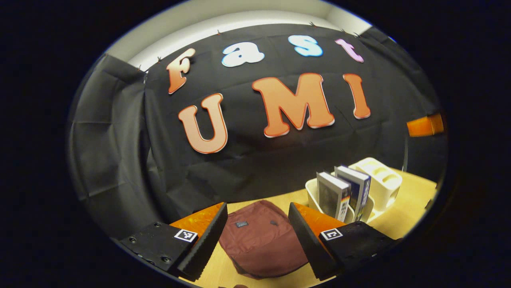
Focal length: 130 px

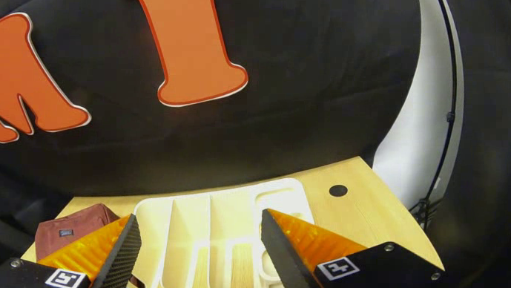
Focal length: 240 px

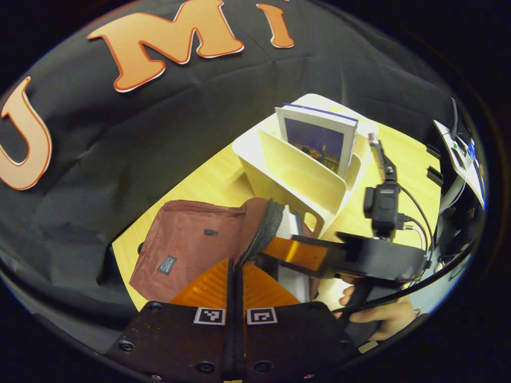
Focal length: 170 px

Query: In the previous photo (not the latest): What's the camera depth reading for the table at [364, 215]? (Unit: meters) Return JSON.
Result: {"value_m": 0.515}
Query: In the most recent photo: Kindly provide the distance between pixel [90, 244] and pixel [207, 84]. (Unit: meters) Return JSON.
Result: {"value_m": 0.736}
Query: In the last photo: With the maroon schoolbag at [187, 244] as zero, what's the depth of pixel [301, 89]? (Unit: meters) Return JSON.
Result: {"value_m": 0.410}
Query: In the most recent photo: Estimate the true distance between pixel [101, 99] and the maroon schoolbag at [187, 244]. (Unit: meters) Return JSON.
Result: {"value_m": 0.436}
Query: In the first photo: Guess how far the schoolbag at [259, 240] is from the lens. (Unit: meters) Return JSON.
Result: {"value_m": 0.341}
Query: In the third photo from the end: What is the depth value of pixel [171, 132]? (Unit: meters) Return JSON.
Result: {"value_m": 0.629}
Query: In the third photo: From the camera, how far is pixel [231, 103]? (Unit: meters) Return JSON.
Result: {"value_m": 0.509}
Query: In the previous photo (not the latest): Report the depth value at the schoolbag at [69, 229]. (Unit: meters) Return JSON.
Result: {"value_m": 0.455}
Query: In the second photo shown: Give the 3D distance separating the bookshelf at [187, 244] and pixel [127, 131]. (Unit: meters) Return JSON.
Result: {"value_m": 0.322}
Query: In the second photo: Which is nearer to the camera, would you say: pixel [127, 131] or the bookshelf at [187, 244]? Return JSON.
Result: {"value": "pixel [127, 131]"}
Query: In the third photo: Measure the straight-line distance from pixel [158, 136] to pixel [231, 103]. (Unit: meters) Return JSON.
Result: {"value_m": 0.277}
